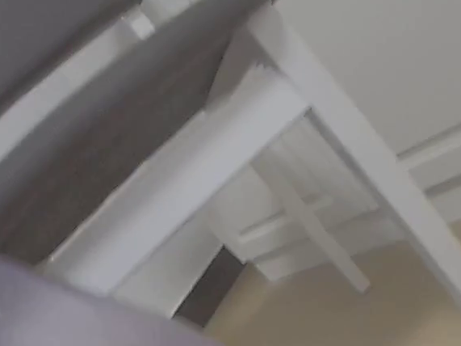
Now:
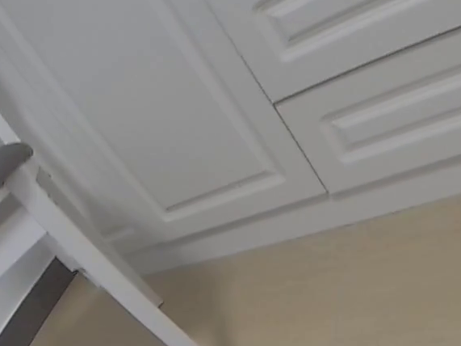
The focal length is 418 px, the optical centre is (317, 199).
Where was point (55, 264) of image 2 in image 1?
[218, 263]
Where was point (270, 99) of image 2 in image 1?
out of view
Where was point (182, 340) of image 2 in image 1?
out of view
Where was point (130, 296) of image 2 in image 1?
[426, 220]
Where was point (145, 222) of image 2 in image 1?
[350, 188]
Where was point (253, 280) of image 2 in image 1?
out of view
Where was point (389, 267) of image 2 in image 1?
out of view
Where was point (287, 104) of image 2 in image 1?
out of view
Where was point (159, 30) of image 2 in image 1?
out of view
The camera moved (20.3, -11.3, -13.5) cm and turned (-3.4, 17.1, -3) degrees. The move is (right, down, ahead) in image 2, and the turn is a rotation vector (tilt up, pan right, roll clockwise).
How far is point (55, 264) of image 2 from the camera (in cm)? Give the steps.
Match in image 1: (218, 263)
Lens distortion: too large to triangulate
Estimated depth ≈ 118.4 cm
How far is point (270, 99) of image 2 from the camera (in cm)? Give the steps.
Match in image 1: out of view, so can't triangulate
Estimated depth ≈ 59.6 cm
